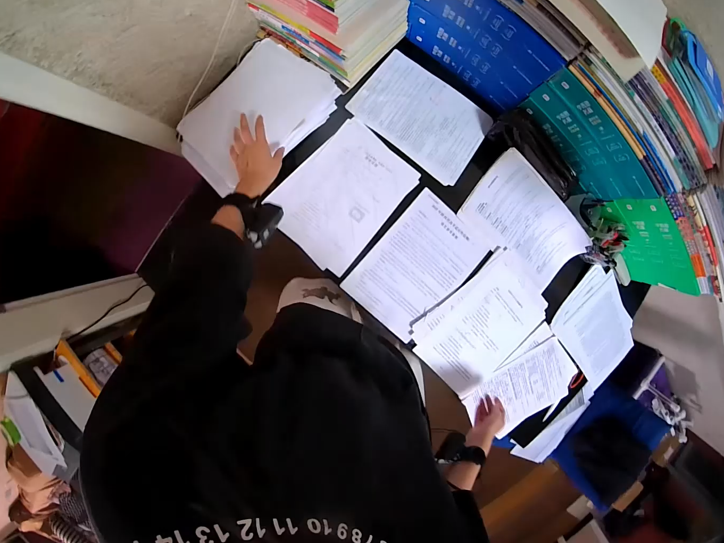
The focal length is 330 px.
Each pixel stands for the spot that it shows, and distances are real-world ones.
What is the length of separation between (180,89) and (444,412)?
1.538 m

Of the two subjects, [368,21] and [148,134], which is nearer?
[368,21]

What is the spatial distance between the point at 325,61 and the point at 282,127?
0.178 m

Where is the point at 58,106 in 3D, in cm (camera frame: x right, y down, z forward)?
(-53.4, -29.0, 33.1)

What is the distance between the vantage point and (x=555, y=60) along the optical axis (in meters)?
0.389

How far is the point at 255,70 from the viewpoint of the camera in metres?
0.606

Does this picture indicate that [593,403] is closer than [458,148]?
No

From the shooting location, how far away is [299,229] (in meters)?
0.717

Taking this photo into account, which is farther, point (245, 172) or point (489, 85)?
point (489, 85)

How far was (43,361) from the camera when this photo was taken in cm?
66.3

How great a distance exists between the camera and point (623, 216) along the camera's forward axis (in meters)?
0.561

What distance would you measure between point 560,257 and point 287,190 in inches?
26.93

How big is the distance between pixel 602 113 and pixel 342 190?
1.867 feet

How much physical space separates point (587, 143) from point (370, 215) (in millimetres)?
505

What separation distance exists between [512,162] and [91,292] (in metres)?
1.366

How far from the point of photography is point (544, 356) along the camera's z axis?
29.48 inches

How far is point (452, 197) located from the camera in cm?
71.0

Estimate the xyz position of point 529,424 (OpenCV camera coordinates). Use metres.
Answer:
(0.495, 0.443, 0.779)

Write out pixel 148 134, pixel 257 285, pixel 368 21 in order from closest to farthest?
1. pixel 368 21
2. pixel 148 134
3. pixel 257 285

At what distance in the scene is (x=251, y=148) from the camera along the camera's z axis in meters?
0.539

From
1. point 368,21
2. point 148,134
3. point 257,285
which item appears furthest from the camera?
point 257,285

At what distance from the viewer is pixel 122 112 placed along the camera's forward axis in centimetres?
48.0

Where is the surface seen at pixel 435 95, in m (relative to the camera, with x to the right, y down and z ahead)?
(0.184, -0.403, 0.669)
